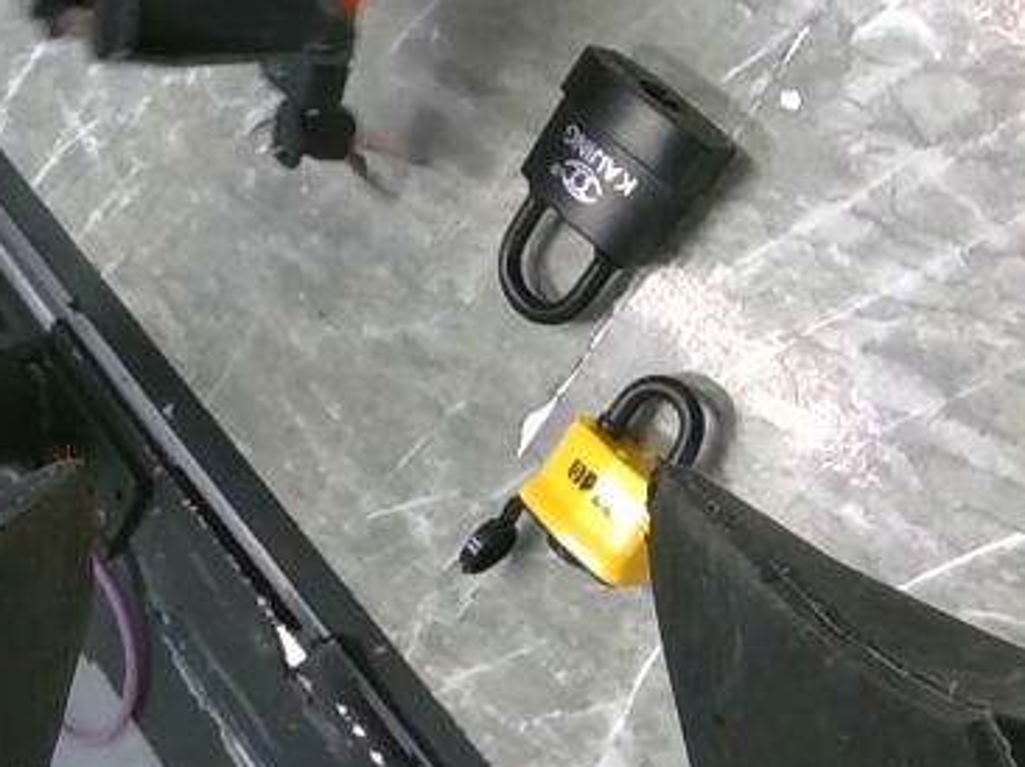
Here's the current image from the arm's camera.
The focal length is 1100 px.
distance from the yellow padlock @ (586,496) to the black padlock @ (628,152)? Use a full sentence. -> The straight-line distance between the yellow padlock @ (586,496) and the black padlock @ (628,152) is 10.8 cm.
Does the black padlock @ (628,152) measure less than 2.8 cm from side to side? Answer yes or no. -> No.
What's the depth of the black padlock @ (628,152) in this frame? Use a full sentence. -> The depth of the black padlock @ (628,152) is 33.5 cm.
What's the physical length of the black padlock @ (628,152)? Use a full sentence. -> At full length, the black padlock @ (628,152) measures close to 8.8 cm.
